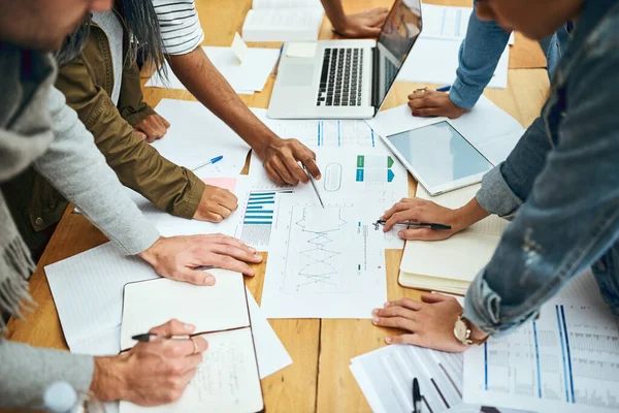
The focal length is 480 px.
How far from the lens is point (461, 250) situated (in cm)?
88

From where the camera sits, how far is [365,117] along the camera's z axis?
3.93ft

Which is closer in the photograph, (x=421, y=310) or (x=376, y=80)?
(x=421, y=310)

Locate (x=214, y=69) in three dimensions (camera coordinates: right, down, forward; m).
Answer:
(-0.23, -0.33, 1.15)

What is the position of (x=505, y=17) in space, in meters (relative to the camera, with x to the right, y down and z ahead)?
(0.22, -0.21, 0.54)

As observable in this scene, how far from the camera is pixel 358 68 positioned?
1.34 metres

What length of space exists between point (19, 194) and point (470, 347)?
2.89 feet

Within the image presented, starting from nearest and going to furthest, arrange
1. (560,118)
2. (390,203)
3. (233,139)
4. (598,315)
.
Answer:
(560,118)
(598,315)
(390,203)
(233,139)

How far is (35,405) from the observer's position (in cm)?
64

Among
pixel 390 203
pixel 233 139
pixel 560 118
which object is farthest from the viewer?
pixel 233 139

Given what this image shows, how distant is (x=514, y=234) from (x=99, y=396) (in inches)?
24.1

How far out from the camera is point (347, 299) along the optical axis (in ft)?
2.71

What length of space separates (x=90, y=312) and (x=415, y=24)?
916 mm

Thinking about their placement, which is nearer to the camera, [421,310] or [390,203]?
[421,310]

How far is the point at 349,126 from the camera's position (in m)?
1.19

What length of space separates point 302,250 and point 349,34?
0.83m

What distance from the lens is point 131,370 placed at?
0.71 m

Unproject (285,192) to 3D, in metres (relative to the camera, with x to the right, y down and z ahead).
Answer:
(-0.05, -0.03, 1.03)

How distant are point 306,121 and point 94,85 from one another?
51 centimetres

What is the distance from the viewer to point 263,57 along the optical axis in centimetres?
142

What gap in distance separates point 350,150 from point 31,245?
72 cm

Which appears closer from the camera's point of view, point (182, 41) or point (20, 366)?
point (20, 366)

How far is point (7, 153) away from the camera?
51 cm
